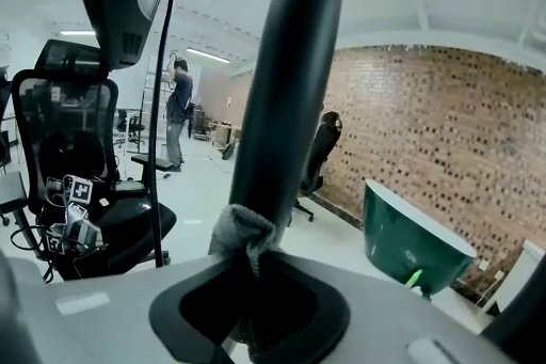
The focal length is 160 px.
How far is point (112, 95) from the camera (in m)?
0.609
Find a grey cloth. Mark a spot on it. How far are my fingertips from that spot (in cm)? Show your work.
Where the fingertips would meet: at (246, 247), depth ≈ 10.7 cm
Grey cloth: at (241, 230), depth ≈ 9.7 cm
Forward = object depth − fingertip depth = 9.7 − 10.7 = -1.0 cm
Right of the fingertips ≈ -0.2 cm
Down from the fingertips ≈ -1.6 cm
Distance = √(forward² + right² + down²) = √((-1.0)² + (-0.2)² + (-1.6)²) = 1.9 cm
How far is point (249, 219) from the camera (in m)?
0.099
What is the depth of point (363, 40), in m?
1.705
